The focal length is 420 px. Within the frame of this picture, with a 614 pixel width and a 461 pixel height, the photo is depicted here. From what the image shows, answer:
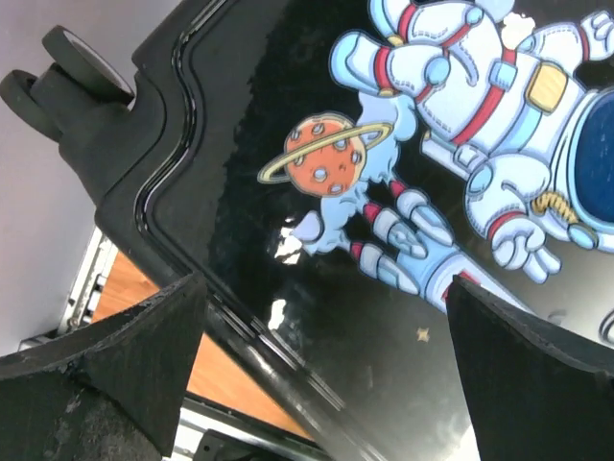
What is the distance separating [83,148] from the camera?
0.21 m

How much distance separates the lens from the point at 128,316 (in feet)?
0.34

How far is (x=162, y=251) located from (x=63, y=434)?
140 millimetres

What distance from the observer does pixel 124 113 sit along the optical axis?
0.21 meters

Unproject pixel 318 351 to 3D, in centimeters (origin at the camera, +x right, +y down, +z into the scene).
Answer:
(0.5, 5.8, 19.9)

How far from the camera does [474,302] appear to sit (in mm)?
119

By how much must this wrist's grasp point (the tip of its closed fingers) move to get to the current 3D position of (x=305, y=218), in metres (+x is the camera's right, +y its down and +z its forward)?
(-0.008, -0.025, 0.050)

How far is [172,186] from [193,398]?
1.030 feet

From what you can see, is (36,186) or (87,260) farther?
(87,260)

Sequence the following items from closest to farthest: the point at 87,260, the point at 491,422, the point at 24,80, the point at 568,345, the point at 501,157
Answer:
the point at 568,345 < the point at 491,422 < the point at 501,157 < the point at 24,80 < the point at 87,260

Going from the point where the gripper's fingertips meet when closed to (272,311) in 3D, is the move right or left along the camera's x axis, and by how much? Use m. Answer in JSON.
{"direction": "left", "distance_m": 0.024}

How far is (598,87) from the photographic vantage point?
18.6 cm

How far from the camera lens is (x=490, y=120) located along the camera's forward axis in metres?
0.19

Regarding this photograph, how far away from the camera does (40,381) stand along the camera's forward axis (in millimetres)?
64

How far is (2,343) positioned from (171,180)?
1.140 feet

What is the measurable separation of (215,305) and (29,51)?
25.8 centimetres

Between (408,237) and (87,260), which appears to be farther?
(87,260)

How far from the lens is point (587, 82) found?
0.611ft

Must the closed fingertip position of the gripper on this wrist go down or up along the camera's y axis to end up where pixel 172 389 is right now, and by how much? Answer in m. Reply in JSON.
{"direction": "down", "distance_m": 0.026}

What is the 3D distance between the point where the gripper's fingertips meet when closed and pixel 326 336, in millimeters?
59

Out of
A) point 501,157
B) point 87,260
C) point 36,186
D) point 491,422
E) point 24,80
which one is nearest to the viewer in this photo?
point 491,422

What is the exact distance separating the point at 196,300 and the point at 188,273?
0.07 m

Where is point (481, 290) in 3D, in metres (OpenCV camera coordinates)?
(0.053, 0.018, 0.123)

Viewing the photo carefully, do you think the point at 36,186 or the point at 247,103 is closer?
the point at 247,103

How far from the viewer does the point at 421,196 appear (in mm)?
194

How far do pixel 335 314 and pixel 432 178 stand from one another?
80mm

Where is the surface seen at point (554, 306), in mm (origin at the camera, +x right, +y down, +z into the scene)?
(117, 36, 188)
